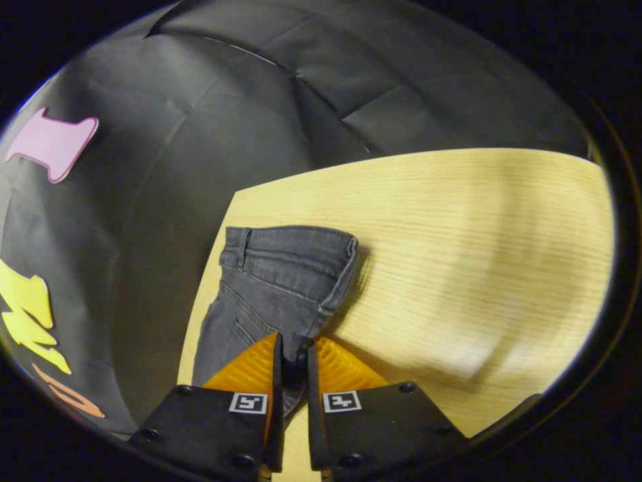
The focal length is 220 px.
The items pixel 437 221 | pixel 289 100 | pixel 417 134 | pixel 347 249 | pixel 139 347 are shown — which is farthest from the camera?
pixel 417 134

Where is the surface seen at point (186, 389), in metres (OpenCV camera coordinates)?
(-0.050, 0.067, 0.052)

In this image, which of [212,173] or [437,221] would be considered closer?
[437,221]

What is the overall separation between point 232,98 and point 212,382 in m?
0.558

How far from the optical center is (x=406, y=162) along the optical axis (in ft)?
0.453

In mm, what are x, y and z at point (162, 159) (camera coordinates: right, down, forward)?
(-320, -199, 325)

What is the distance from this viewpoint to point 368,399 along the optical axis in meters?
0.058

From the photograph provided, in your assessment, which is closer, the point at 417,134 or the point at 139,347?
the point at 139,347

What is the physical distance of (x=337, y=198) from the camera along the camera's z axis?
181 mm

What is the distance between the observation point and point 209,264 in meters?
0.424

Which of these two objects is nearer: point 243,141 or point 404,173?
point 404,173

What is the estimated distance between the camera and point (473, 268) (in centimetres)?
8.5

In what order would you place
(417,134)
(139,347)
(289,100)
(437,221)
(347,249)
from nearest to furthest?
(437,221) → (347,249) → (139,347) → (289,100) → (417,134)

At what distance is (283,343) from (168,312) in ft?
1.407

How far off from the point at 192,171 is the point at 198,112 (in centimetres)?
16.5

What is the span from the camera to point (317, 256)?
146 mm

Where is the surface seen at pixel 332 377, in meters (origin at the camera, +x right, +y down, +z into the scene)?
(0.008, 0.072, 0.082)

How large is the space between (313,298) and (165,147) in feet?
1.499

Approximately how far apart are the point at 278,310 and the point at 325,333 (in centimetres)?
4.2

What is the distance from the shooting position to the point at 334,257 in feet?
0.450

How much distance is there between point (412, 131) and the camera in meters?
0.563

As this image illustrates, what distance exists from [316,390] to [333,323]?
0.068 meters

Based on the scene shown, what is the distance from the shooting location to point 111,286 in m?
0.260
